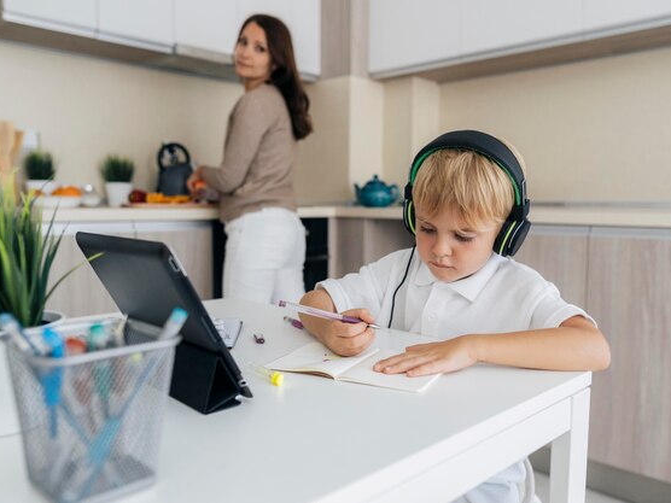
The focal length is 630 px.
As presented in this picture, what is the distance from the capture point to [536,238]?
2.26 m

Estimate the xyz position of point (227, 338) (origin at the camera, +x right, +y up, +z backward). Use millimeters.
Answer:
(-164, -132, -959)

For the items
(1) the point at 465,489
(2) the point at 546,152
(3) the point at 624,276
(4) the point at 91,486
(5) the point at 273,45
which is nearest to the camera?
(4) the point at 91,486

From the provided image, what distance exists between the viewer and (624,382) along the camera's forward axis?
206cm

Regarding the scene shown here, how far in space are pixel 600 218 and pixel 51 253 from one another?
1819mm

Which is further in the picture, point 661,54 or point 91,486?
point 661,54

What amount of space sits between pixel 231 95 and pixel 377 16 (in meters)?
0.87

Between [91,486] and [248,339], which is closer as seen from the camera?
[91,486]

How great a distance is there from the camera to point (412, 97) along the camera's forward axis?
10.6 ft

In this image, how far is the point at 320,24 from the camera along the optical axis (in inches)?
131

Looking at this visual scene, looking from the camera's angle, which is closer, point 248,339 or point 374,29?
point 248,339

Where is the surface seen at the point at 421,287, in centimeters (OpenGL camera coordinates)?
(17, -7, -123)

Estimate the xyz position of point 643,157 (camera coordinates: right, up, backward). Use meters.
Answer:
(1.28, 0.39, -2.64)

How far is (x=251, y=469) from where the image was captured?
522 mm

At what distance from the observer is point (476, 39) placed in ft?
9.15

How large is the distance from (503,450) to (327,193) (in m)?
2.80

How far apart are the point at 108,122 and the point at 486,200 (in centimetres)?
236

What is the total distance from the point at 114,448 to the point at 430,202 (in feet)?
2.50

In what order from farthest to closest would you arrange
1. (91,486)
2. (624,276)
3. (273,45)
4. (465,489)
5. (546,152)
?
1. (546,152)
2. (273,45)
3. (624,276)
4. (465,489)
5. (91,486)

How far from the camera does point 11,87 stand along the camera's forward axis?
2.66m

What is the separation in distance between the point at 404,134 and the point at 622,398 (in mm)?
1754

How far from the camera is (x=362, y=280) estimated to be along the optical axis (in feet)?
4.25

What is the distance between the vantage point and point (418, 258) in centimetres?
128
